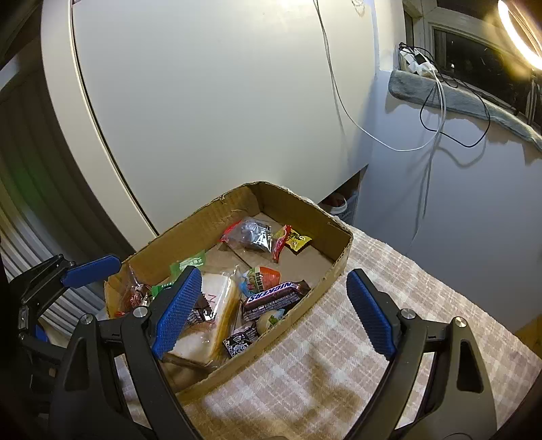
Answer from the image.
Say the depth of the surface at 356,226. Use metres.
0.840 metres
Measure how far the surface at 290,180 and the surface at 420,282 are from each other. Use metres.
0.302 metres
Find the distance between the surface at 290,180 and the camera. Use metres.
0.417 metres
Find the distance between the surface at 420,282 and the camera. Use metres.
0.203 metres
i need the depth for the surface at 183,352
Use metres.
0.149 metres
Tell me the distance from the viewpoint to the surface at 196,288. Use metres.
0.105 metres
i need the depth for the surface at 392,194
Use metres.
0.618 metres
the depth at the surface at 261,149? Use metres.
0.330 metres
